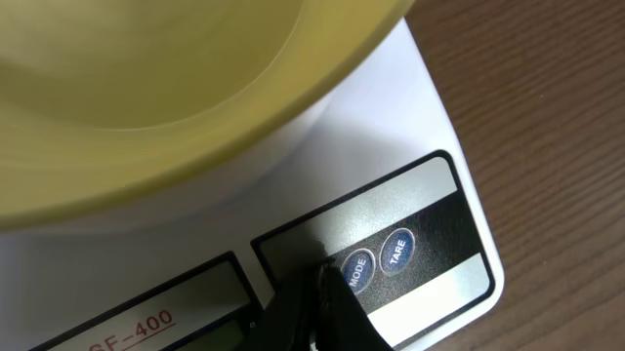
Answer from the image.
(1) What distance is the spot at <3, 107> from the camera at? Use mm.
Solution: 67 mm.
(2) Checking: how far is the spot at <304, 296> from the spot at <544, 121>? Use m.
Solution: Roughly 0.124 m in a straight line.
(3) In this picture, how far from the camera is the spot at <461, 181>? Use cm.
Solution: The spot at <461, 181> sits about 10.3 cm away.
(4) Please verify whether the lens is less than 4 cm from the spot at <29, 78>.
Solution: no
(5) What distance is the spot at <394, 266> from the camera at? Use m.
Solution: Close to 0.101 m.
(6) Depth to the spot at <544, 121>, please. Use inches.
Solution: It's roughly 5.2 in from the lens.
